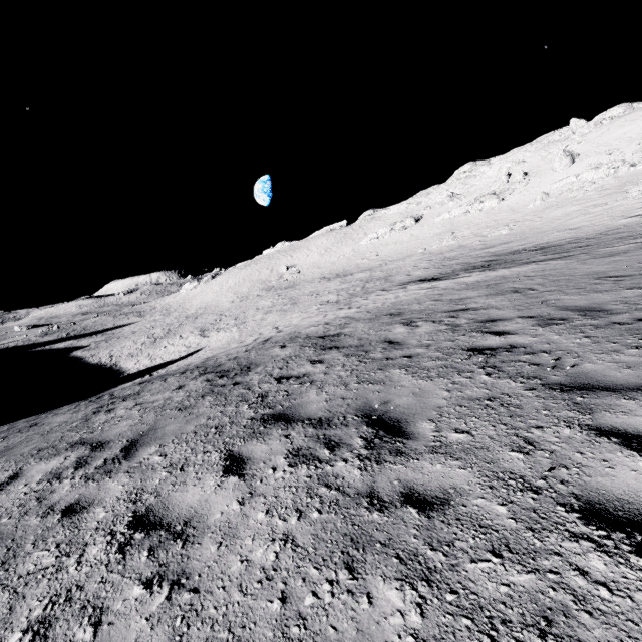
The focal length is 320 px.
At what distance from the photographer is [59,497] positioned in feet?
14.0

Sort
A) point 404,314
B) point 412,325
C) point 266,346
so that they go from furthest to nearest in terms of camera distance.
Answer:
point 266,346, point 404,314, point 412,325

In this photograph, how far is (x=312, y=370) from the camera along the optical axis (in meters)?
7.26

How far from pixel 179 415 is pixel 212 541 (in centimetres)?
398

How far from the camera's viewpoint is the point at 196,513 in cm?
329

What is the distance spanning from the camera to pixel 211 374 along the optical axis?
9.62 m

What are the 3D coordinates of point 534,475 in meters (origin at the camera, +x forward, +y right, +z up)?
(2.78, 1.85, -1.34)

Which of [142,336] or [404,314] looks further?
[142,336]

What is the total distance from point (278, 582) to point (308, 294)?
4292cm

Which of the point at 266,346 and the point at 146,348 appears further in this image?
the point at 146,348

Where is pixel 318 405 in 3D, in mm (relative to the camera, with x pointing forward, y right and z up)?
(5203, -41, -1374)

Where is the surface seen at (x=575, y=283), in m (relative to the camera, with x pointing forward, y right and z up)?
(9.76, 7.73, 1.14)

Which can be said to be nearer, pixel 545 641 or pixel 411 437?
pixel 545 641

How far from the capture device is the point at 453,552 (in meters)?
2.28

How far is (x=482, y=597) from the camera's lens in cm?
196

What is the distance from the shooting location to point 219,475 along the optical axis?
385 centimetres

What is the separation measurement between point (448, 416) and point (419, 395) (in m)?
0.78

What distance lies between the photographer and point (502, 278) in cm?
1447

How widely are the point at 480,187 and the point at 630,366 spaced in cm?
6923

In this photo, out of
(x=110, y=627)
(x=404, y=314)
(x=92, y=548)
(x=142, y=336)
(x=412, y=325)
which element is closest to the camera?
(x=110, y=627)

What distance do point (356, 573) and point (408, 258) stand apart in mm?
50205

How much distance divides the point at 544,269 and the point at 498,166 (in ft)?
206

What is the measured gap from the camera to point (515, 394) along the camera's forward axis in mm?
4164
